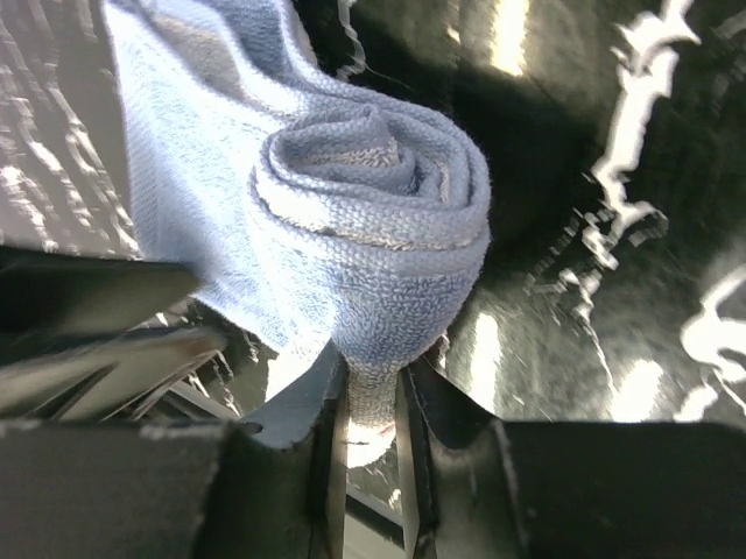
> How much lateral travel brings the tool tip in line with the towel seen at (324, 200)?
left: 9 mm
